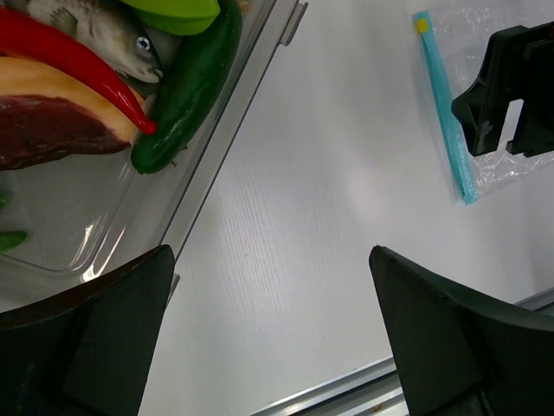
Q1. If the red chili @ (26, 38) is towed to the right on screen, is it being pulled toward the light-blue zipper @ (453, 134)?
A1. yes

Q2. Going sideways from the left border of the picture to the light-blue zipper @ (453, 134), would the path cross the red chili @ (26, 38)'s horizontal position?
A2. yes

